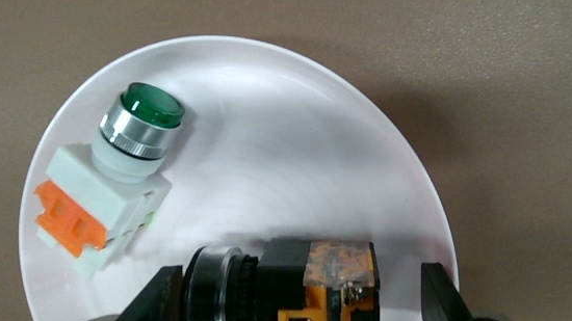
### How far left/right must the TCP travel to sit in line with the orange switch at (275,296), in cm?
0.8 centimetres left.

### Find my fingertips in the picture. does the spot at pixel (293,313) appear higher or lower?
Lower.

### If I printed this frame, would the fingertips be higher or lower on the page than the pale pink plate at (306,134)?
Lower.

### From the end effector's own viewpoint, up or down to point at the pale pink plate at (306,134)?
Up.

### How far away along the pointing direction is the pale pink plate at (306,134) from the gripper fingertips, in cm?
0.7 centimetres.

